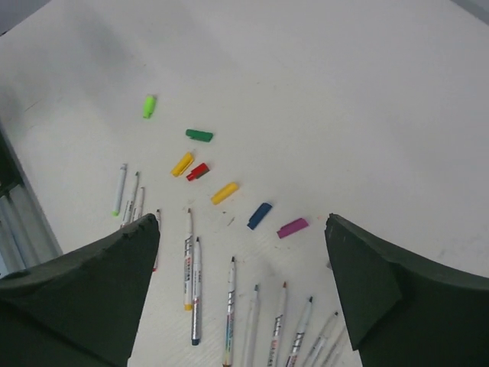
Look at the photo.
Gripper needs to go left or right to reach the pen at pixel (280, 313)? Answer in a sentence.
With respect to the fingers, the pen at pixel (280, 313) is located on the right.
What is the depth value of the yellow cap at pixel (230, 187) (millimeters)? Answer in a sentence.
Along the camera's viewing axis, the yellow cap at pixel (230, 187) is 418 mm out.
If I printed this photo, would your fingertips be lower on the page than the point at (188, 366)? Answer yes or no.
No.
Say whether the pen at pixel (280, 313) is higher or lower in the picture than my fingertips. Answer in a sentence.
In the picture, the pen at pixel (280, 313) appears lower than the fingertips.
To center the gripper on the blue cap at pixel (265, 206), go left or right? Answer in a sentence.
Relative to my fingers, the blue cap at pixel (265, 206) is on my right.
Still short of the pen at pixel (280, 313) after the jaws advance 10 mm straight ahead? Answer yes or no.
Yes.
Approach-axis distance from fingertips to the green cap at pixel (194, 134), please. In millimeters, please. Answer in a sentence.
In the pointing direction, the distance still to close between the jaws and the green cap at pixel (194, 134) is 268 mm.
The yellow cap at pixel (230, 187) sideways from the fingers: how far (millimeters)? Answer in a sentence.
The left-right offset of the yellow cap at pixel (230, 187) with respect to the end effector is 20 mm left.
